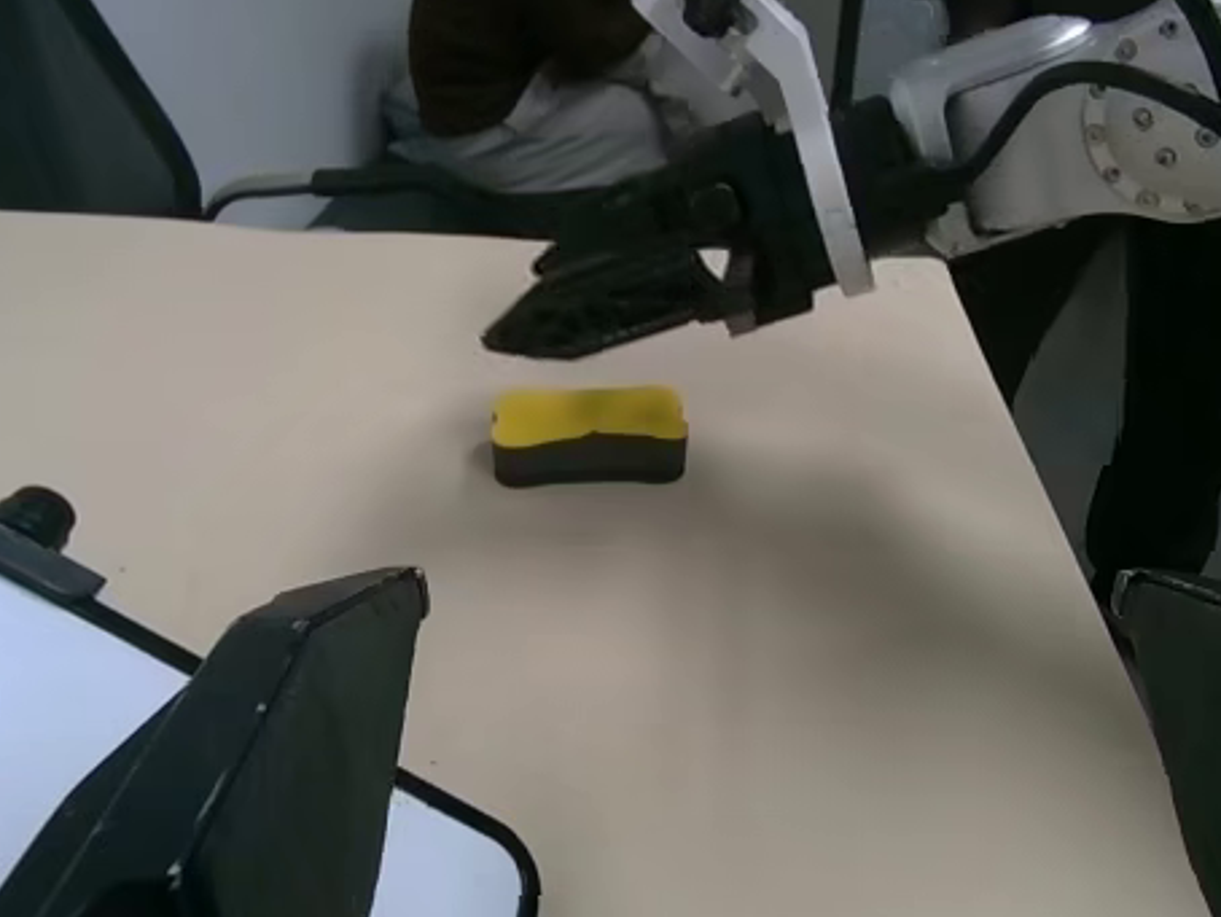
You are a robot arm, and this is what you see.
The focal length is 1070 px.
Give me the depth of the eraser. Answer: Estimated at 41.1 centimetres.
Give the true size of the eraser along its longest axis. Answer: Around 7.5 centimetres, longest side.
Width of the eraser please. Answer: My estimate is 3.7 centimetres.
